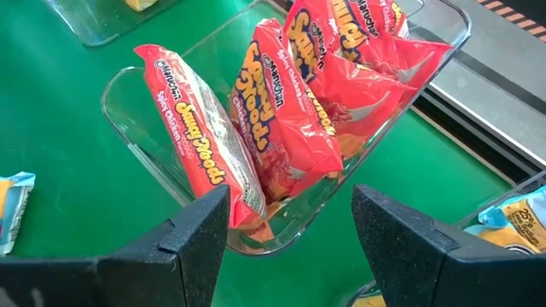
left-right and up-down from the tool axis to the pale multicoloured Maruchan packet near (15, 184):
25.8 centimetres left, 6.6 centimetres down
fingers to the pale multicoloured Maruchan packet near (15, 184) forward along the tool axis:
14.1 centimetres
